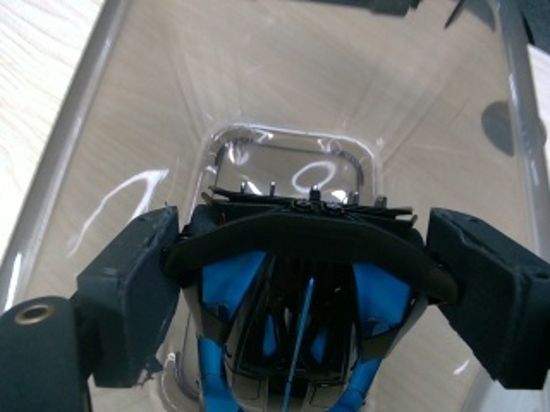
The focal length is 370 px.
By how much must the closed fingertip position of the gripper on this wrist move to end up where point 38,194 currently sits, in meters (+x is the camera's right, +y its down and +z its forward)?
(-0.085, -0.012, 0.008)

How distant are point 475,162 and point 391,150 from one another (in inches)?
2.46

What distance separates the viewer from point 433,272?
0.079 meters

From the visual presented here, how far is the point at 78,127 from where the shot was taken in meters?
0.126

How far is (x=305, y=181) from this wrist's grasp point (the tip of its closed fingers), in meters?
0.152

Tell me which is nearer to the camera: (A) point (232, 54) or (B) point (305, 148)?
(B) point (305, 148)

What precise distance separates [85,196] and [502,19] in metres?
0.252

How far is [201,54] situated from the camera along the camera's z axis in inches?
11.62

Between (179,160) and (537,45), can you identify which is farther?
(537,45)

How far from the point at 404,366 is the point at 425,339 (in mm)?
22

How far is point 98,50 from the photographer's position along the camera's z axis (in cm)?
13.6

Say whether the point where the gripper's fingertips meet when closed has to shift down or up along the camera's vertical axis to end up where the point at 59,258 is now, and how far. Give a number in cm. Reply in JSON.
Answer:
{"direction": "down", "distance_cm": 2.5}

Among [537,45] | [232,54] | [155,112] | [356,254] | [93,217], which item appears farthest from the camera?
[537,45]

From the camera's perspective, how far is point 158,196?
0.253 meters

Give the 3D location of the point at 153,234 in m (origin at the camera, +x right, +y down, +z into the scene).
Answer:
(-0.027, 0.006, 0.082)

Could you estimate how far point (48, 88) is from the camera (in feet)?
0.909

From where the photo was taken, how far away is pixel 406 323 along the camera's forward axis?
0.088 m

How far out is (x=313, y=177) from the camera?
10.34 inches

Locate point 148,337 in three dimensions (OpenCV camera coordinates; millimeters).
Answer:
(-26, 27, 76)

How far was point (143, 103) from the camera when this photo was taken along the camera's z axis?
0.908 ft

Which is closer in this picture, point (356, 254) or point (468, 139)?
point (356, 254)

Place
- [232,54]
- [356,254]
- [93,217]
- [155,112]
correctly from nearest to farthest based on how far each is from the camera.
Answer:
[356,254] < [93,217] < [155,112] < [232,54]

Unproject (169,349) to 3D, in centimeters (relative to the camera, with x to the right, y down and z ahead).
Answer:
(-6.3, 8.6, 22.1)

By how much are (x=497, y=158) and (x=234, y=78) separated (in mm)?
206

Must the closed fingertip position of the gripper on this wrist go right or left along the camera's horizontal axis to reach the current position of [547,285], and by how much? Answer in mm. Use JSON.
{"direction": "right", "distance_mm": 40}

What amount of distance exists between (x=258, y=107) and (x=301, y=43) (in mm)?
72
